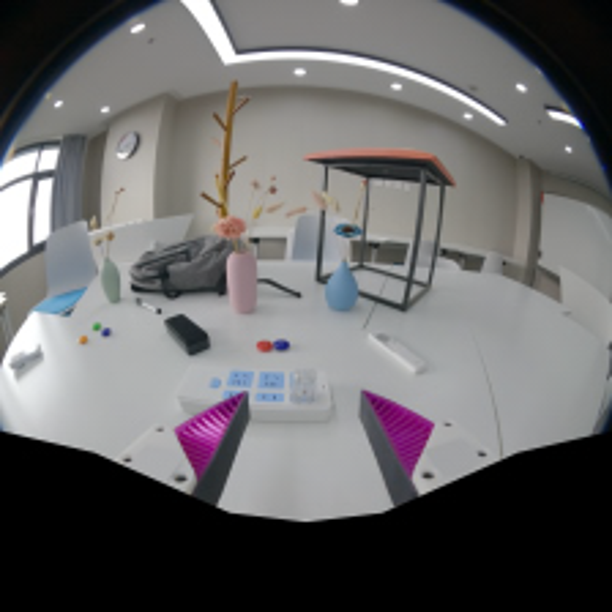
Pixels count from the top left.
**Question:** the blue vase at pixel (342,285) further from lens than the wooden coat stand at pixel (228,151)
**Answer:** no

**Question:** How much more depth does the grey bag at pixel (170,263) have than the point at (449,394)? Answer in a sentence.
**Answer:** The grey bag at pixel (170,263) sits 346 mm further back.

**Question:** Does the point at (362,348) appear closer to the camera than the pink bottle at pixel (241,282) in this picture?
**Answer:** yes

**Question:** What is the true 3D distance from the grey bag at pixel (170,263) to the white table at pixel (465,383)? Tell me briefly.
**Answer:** Roughly 857 mm in a straight line.

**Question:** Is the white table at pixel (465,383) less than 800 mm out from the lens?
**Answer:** yes

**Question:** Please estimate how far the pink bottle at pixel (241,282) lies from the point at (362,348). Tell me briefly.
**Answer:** Best guess: 322 mm.

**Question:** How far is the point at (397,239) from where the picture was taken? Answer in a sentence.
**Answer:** I'd say 2500 mm.

